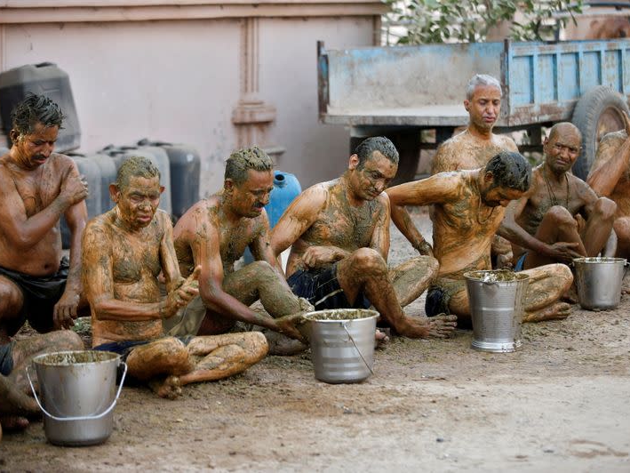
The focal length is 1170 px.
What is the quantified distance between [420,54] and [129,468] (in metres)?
9.50

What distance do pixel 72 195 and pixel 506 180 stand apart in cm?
271

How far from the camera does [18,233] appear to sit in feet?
23.0

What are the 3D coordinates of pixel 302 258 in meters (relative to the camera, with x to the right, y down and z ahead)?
(-0.08, 0.14, 7.34)

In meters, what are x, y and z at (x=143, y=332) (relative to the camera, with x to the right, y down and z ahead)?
(-0.93, 0.52, 6.37)

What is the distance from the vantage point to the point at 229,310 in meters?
6.60

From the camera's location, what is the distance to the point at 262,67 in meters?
14.0

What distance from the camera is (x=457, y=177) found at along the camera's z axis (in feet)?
25.4

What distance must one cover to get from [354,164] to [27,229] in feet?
6.68

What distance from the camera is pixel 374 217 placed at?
298 inches

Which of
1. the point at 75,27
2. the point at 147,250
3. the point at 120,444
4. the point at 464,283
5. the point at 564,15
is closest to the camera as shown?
the point at 120,444

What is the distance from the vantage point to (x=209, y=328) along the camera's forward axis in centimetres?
684

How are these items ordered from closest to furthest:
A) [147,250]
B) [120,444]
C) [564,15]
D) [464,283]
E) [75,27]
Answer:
[120,444] → [147,250] → [464,283] → [75,27] → [564,15]

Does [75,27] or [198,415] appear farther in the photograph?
[75,27]

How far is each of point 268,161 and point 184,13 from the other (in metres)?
6.89

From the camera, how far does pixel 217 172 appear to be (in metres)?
13.7

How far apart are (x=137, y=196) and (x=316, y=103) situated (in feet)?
28.2

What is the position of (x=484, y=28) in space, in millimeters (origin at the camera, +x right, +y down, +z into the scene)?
(2243, -2742, 15411)

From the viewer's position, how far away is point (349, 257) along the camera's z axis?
7080mm

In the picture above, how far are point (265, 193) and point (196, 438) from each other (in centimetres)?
175

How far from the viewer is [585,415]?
5745mm

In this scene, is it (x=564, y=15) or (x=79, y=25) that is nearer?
(x=79, y=25)

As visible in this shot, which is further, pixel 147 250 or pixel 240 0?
pixel 240 0
